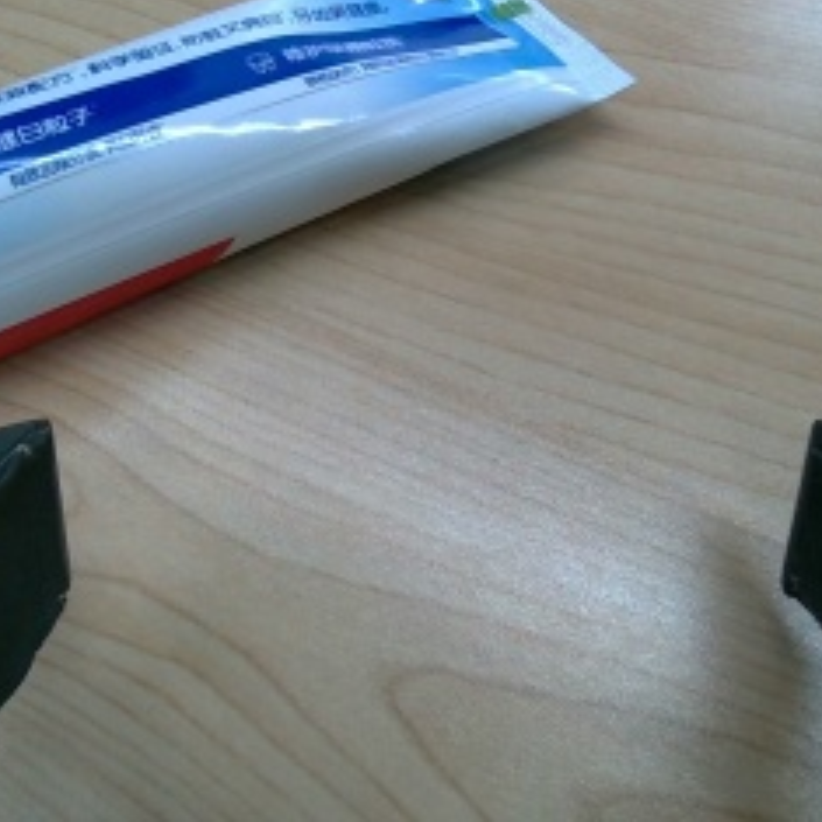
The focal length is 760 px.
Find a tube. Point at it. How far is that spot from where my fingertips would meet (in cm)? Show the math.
Where the fingertips would meet: pixel (415, 446), depth ≈ 11.2 cm
Tube: pixel (50, 194), depth ≈ 11.3 cm
Ahead = object depth - fingertip depth = 11.3 - 11.2 = 0.1 cm
Right of the fingertips ≈ -5.4 cm
Down from the fingertips ≈ -3.7 cm
Total distance = √(ahead² + right² + down²) = √(0.1² + (-5.4)² + (-3.7)²) = 6.5 cm
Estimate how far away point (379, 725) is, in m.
0.101
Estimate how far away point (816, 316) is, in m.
0.123
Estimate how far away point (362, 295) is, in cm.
13.2
